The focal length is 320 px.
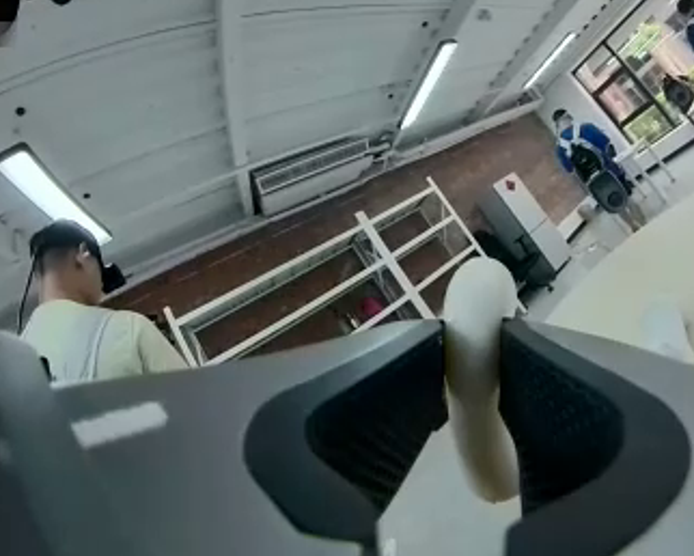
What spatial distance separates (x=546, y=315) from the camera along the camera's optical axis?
299.6cm

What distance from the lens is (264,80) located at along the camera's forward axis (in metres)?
2.289

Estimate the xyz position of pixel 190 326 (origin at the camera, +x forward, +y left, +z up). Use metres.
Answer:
(3.442, 1.522, -0.513)

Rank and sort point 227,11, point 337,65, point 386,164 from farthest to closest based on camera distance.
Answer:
point 386,164
point 337,65
point 227,11

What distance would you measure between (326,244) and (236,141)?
136.3 centimetres

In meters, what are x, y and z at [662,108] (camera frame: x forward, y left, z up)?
(2.958, -4.801, 2.376)

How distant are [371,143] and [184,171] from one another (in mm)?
2096

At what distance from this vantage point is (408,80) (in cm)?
309.0

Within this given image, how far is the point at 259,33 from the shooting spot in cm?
184.1

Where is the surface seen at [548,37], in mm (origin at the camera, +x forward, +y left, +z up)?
(2923, -2506, 3134)

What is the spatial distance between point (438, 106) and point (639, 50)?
140.01 inches

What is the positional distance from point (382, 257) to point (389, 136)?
1576mm

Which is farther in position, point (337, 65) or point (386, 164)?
point (386, 164)

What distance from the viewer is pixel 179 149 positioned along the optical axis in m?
2.610

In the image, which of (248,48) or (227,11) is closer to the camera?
(227,11)

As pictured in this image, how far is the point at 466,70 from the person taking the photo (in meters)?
3.333

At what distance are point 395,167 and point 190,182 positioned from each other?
255.2 centimetres

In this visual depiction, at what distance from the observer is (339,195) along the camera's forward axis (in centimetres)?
426.9

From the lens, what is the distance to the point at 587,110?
376.5 centimetres

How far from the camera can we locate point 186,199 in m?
3.353

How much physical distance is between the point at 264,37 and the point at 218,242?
7.845ft

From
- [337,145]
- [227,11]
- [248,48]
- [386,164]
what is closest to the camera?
[227,11]

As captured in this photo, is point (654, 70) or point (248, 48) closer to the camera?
point (248, 48)
